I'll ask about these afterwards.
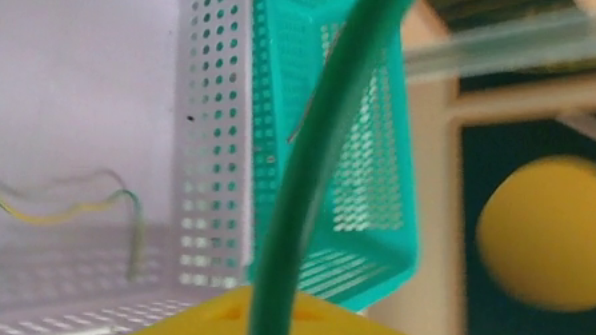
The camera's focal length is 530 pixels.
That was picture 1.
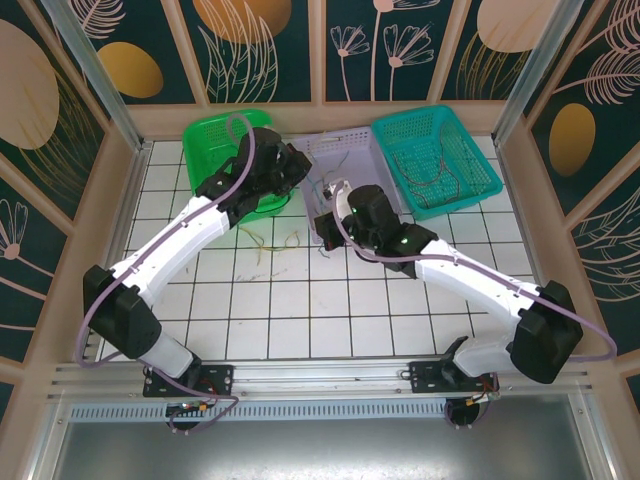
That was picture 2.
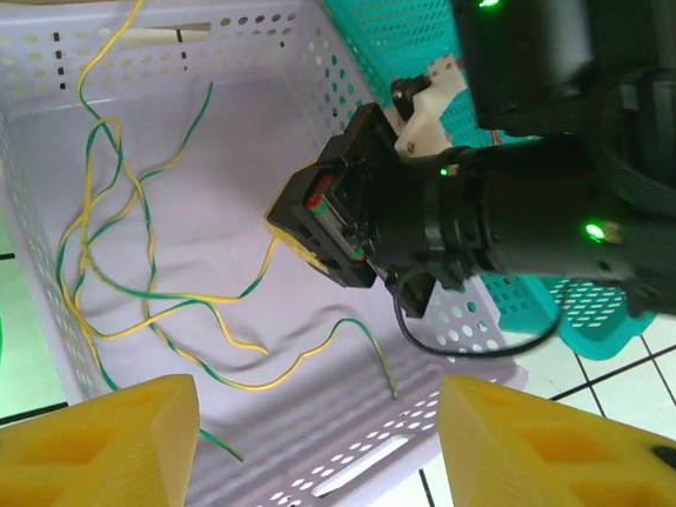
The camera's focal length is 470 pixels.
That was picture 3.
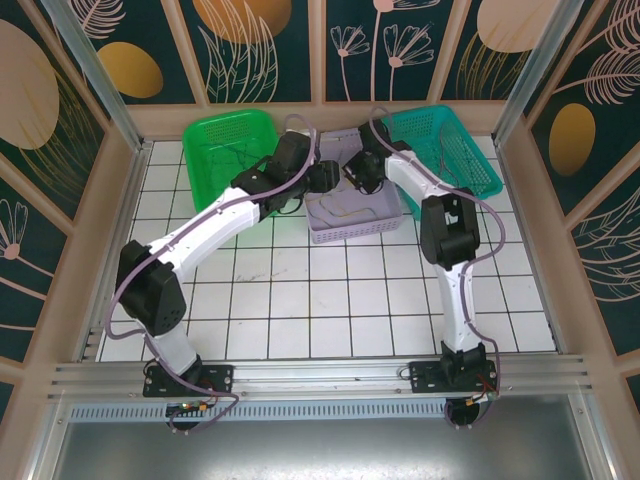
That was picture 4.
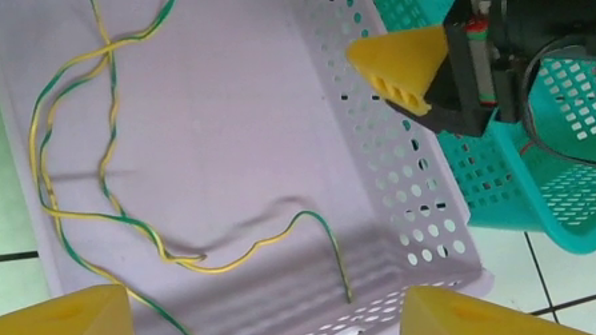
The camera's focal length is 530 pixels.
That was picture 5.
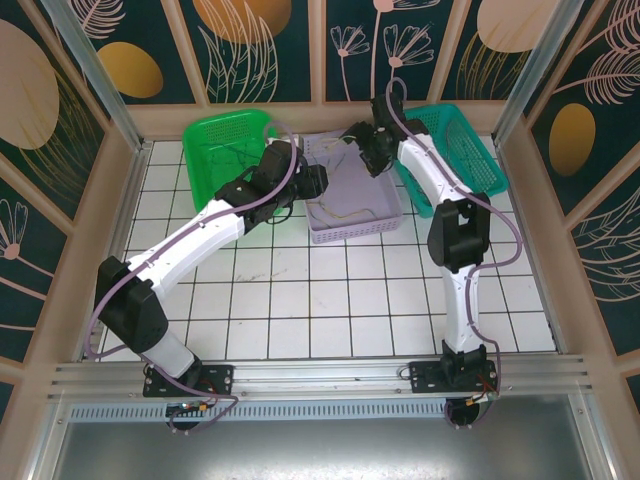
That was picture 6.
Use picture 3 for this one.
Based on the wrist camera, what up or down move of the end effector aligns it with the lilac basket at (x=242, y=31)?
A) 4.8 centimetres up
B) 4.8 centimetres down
A

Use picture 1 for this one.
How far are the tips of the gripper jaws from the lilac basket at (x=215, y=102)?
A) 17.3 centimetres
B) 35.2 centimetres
B

